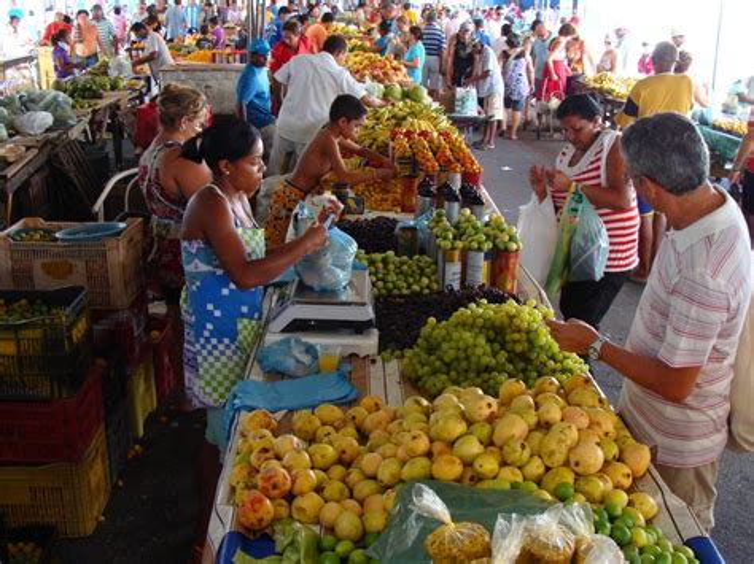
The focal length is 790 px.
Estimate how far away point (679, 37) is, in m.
12.406
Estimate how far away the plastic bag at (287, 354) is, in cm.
289.6
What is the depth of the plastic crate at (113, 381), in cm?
397.6
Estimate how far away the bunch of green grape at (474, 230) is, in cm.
371.3
